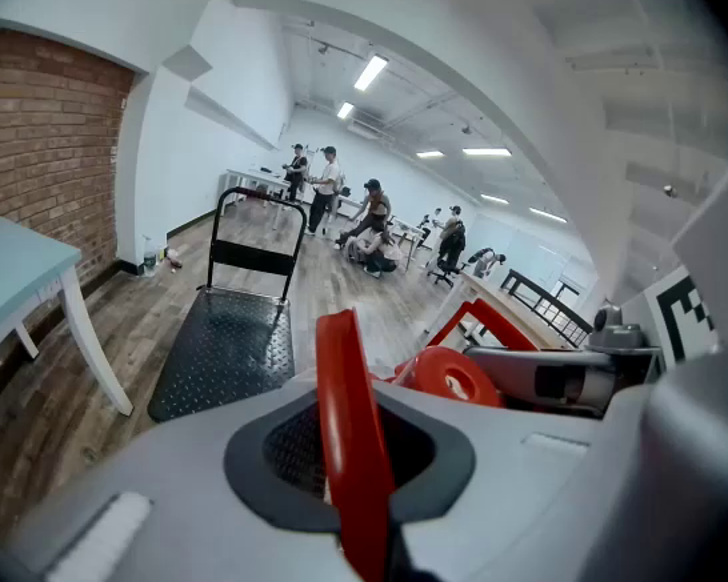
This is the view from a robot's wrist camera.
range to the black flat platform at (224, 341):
82 cm
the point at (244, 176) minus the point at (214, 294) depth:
130 cm
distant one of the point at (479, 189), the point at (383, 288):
the point at (479, 189)
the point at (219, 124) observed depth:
155 cm
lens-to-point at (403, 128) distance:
478 cm
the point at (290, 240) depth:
274 cm
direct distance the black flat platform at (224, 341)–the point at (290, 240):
221 cm
